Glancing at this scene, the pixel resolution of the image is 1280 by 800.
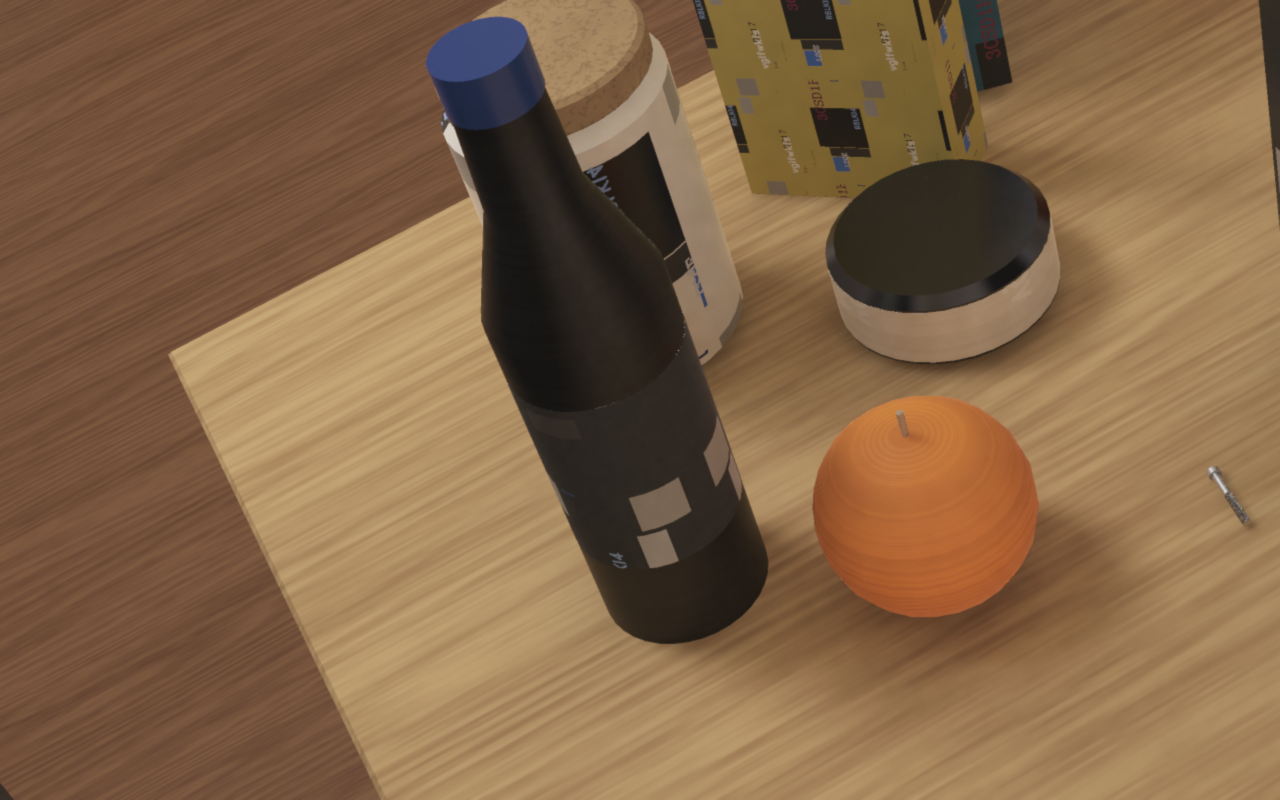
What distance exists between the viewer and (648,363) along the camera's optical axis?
0.649 metres

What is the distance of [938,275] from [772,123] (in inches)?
4.82

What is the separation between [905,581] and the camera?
669 millimetres

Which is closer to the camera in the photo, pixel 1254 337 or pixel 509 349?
pixel 509 349

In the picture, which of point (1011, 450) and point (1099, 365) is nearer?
point (1011, 450)

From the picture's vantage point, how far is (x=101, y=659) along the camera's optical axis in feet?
5.659

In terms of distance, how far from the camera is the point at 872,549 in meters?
0.669

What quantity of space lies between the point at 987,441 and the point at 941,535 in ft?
0.116

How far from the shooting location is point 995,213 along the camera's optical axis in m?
0.788

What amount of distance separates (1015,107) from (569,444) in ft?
1.037

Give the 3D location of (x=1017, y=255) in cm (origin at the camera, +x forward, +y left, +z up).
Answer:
(76.9, -13.7, 5.2)

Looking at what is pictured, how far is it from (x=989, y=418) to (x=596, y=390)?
0.132 metres

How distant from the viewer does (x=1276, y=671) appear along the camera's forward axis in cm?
65.4

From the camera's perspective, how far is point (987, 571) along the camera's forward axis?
2.200ft

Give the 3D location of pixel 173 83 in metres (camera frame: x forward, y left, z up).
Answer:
(2.347, 0.516, 0.350)

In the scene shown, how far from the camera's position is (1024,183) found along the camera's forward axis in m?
0.796

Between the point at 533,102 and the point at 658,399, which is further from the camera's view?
the point at 658,399

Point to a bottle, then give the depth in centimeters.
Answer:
(598, 356), 63.8 centimeters
